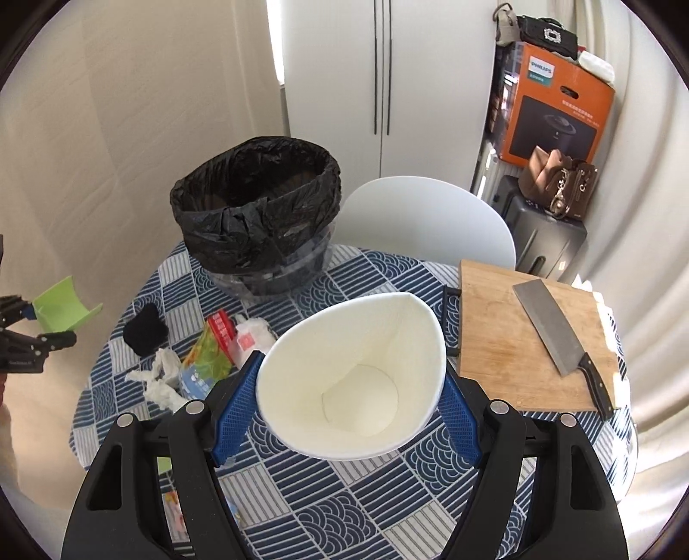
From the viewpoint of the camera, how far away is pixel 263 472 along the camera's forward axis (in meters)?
0.252

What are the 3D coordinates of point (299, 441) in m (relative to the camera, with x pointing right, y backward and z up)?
(-0.017, -0.090, -0.061)

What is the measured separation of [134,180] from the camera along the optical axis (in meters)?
0.499

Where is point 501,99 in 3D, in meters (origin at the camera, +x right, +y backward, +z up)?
(0.669, -0.766, 0.791)

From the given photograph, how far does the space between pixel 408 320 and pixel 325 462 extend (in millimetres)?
251

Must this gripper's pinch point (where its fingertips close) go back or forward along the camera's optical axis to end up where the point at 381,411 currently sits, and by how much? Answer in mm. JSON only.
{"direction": "back", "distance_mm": 19}

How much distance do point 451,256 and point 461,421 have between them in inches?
20.31

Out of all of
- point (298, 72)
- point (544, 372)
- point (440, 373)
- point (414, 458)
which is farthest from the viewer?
point (298, 72)

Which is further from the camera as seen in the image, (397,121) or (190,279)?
(397,121)

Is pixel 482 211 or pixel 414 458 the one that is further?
pixel 482 211

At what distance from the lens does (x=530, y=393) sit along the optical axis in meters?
0.276

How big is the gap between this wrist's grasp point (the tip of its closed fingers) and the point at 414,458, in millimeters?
228

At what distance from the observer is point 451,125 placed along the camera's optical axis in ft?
3.299

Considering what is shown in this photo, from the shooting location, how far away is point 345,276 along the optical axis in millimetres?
438

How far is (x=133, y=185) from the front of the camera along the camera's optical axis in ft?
1.638

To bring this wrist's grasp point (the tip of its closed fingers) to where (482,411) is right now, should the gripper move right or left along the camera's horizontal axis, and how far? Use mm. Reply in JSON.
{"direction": "right", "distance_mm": 43}

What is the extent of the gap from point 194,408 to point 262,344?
0.235m

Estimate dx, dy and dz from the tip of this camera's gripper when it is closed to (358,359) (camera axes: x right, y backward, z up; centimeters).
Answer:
(0.6, 0.8, 0.2)

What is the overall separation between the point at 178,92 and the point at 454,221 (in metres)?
0.852

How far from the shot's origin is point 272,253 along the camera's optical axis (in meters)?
0.278

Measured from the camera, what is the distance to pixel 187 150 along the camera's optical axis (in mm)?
655

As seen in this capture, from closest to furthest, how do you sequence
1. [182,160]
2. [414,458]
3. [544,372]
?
1. [414,458]
2. [544,372]
3. [182,160]

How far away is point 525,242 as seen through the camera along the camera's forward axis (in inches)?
32.31

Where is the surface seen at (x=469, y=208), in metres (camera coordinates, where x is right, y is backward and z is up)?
(0.258, -0.484, 0.160)

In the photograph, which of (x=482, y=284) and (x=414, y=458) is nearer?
(x=414, y=458)

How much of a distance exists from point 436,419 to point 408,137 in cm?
123.9

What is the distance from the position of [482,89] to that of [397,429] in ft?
4.326
